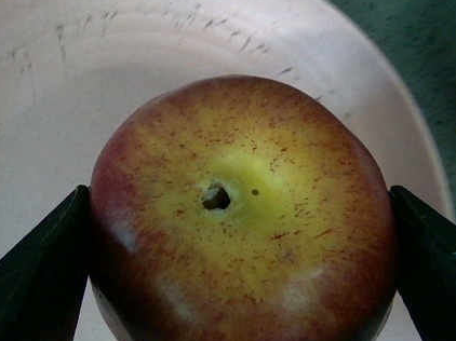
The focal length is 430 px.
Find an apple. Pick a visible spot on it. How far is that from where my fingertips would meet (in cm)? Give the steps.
Where the fingertips would meet: at (232, 202), depth: about 10.2 cm
Apple: at (244, 243), depth: about 7.8 cm
Ahead = object depth - fingertip depth = 7.8 - 10.2 = -2.4 cm
Right of the fingertips: about 0.0 cm
Down from the fingertips: about 0.3 cm
Total distance = sqrt(ahead^2 + right^2 + down^2) = sqrt((-2.4)^2 + 0.0^2 + 0.3^2) = 2.4 cm
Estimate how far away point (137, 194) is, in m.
0.09
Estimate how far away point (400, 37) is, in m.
0.20
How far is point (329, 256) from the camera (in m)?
0.08
